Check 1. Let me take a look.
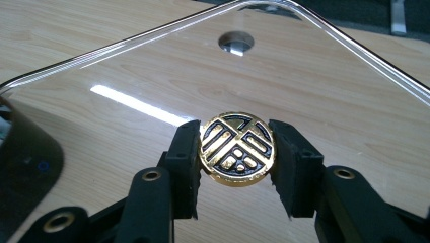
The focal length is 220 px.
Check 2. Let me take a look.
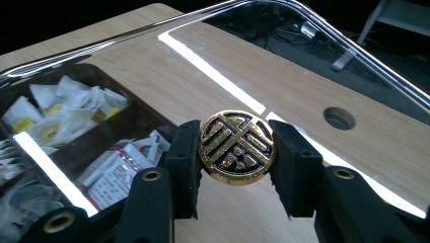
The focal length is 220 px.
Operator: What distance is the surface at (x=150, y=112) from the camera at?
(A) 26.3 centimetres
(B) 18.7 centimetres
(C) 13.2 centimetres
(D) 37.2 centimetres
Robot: A
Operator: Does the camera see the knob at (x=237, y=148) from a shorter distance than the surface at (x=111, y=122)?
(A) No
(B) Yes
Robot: B
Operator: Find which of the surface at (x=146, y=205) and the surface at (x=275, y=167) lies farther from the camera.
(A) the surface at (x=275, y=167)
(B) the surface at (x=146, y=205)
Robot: A
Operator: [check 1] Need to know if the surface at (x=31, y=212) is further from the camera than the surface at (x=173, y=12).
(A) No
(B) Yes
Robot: A
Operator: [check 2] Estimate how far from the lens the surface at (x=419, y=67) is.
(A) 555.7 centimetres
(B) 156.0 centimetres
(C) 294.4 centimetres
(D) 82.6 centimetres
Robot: B
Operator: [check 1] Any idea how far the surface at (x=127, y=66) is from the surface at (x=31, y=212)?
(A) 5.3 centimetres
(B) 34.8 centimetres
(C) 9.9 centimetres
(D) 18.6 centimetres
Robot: D
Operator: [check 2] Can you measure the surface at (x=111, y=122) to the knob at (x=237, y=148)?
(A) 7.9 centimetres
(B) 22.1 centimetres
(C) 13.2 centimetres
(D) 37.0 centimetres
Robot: B
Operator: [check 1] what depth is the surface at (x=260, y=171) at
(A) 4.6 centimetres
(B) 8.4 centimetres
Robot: B
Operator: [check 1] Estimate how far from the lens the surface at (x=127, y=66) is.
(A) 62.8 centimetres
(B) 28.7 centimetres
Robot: B
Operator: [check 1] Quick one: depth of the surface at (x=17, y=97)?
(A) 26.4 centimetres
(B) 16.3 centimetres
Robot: A
